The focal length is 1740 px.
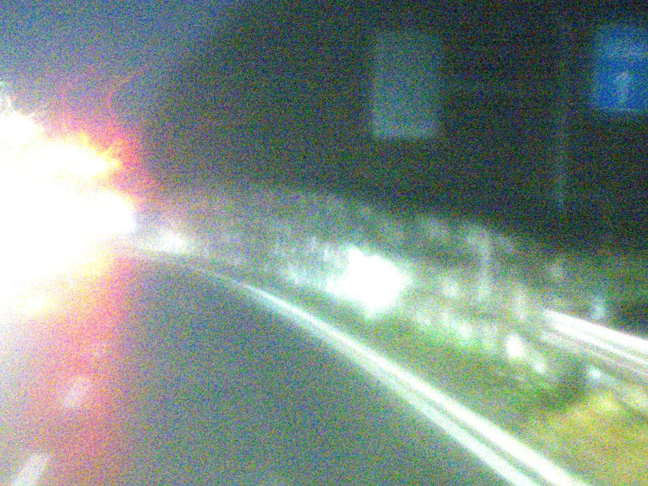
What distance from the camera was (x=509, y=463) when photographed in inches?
436

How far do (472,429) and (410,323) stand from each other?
10203 millimetres

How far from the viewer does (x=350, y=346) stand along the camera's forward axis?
71.6 feet

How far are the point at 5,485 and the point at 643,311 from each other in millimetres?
6684

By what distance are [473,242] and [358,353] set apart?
210 centimetres

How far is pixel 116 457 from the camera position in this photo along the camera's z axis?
11013 millimetres

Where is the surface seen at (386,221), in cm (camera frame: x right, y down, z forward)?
(91, -31, 2540)

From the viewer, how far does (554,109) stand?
13.2 metres

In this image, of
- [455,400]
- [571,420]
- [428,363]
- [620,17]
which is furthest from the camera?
[428,363]

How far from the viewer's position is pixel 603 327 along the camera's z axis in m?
13.3

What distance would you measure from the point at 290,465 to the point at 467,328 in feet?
33.1

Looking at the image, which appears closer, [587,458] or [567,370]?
[587,458]

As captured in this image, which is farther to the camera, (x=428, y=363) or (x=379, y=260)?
(x=379, y=260)

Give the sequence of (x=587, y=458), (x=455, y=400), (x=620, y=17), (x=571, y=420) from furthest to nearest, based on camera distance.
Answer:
(x=455, y=400)
(x=620, y=17)
(x=571, y=420)
(x=587, y=458)

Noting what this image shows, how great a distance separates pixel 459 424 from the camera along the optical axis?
1323 centimetres

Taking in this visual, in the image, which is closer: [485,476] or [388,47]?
[485,476]

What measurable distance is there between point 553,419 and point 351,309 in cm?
1632

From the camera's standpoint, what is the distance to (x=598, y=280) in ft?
49.7

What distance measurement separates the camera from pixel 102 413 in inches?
549

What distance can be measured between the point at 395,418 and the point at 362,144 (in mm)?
41821

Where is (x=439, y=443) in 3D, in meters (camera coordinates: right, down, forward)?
(0.81, 1.39, 12.19)

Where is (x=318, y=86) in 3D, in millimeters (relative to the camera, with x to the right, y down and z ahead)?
(-223, -5690, 63645)

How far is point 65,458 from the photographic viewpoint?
36.9 ft
